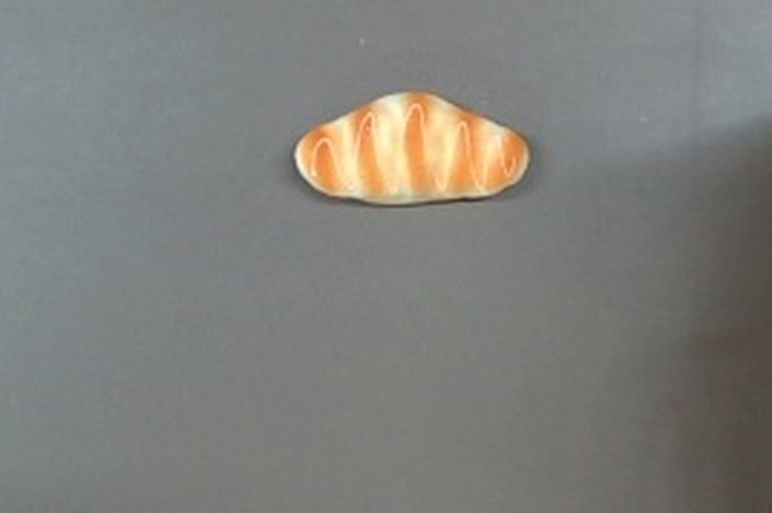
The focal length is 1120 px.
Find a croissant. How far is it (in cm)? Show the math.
Position in the image: (407, 148)
Edge pixels: (298, 148), (528, 148)
Span in the image = 528 - 298 = 230 px
Actual span: about 13.4 cm
Depth = focal length * actual span / span in the image = 1120 * 13.4 / 230 = 65.3 cm
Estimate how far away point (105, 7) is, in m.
0.666
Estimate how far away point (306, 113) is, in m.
0.674
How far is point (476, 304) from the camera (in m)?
0.688
